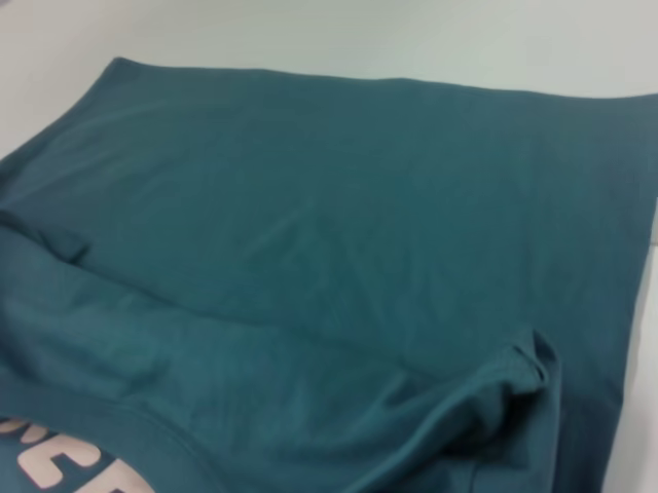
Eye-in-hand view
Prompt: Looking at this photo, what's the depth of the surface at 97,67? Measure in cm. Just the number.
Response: 69.5

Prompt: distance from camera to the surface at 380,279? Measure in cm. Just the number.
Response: 38.5

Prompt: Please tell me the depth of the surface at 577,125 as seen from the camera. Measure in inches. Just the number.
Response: 18.2

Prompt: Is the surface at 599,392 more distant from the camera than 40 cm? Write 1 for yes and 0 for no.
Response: 0

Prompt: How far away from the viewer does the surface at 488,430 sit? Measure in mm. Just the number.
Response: 286

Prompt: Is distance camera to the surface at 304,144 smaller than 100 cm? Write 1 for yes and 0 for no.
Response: 1

